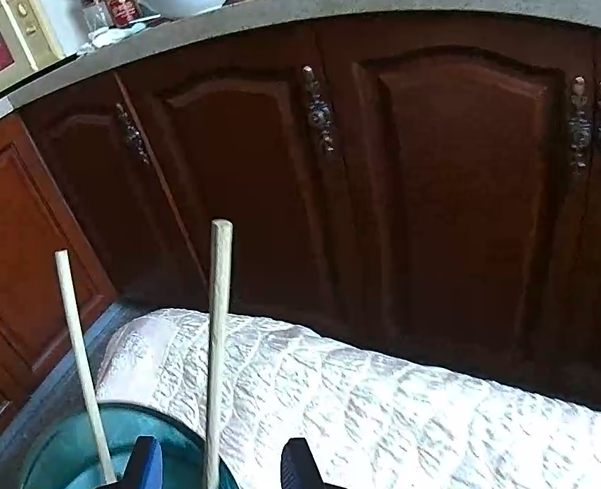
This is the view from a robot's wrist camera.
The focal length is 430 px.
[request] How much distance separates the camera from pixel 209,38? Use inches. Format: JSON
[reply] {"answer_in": 25.7}
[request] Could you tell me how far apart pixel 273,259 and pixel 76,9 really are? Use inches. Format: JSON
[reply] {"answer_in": 37.1}
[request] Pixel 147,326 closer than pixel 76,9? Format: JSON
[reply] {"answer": true}
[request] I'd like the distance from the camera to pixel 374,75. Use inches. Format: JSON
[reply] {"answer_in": 24.0}
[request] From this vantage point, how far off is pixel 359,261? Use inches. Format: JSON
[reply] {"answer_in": 33.0}
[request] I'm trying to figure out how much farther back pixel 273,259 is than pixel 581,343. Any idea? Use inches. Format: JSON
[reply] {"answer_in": 9.1}
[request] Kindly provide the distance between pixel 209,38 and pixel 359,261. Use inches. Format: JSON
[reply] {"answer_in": 19.1}
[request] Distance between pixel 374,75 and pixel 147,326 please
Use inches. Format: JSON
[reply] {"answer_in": 18.7}
